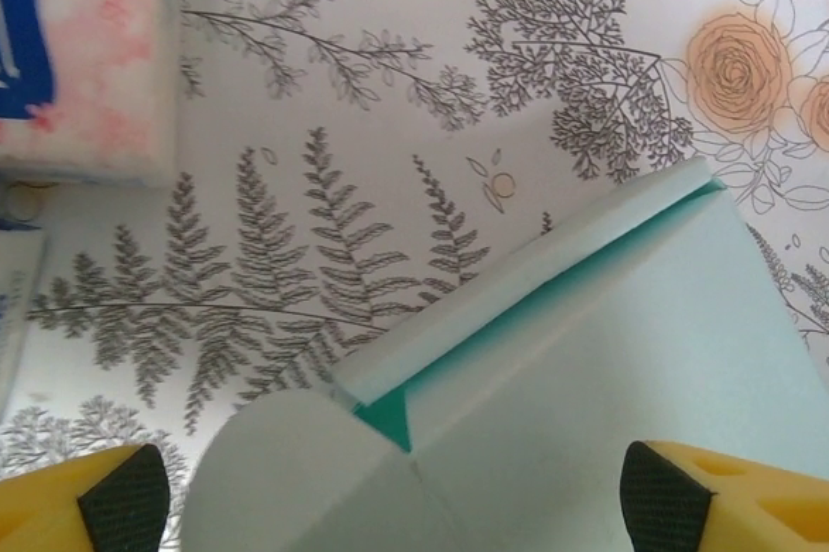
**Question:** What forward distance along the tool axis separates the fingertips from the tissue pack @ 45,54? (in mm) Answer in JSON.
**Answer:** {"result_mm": 51}

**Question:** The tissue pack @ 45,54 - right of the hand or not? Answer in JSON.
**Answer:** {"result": false}

